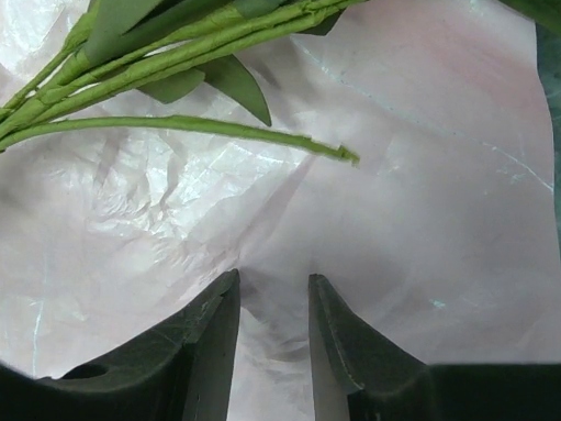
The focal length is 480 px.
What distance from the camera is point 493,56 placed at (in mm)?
122

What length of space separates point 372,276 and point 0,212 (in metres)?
0.118

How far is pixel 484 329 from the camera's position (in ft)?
0.494

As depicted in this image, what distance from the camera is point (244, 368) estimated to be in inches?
6.50

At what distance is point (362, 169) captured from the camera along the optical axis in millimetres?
138

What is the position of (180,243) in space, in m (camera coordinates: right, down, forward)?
(-0.031, 0.010, 0.148)

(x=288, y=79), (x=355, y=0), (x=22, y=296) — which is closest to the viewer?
(x=355, y=0)

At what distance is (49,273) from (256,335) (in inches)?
2.76

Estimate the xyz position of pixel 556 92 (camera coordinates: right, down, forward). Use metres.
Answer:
(0.072, -0.031, 0.123)

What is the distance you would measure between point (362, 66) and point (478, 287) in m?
0.076

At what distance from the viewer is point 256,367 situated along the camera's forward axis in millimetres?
165

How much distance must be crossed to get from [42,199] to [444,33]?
124 mm

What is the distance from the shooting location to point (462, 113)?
128mm

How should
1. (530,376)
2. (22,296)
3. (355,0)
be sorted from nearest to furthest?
(530,376) < (355,0) < (22,296)

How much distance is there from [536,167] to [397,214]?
1.57 inches

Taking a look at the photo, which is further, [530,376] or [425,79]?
[425,79]

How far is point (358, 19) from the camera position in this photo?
0.122 metres

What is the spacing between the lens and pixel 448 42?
0.400 ft

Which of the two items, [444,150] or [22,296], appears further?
[22,296]

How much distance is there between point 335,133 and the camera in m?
0.134

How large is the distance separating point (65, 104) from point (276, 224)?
0.217 ft

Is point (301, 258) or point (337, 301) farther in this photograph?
point (301, 258)

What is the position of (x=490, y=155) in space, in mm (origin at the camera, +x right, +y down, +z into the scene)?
(58, -15, 131)
